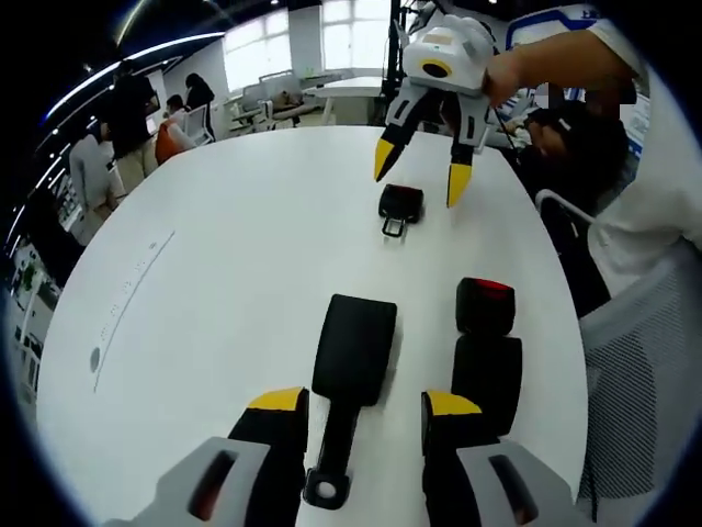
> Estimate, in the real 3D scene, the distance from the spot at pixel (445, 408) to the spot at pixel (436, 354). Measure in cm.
8.4
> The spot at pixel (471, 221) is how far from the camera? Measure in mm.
263
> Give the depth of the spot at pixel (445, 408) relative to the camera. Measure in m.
0.086
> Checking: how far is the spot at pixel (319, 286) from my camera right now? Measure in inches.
8.1
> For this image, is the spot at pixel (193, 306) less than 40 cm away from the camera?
yes
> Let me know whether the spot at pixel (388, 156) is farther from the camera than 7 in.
yes
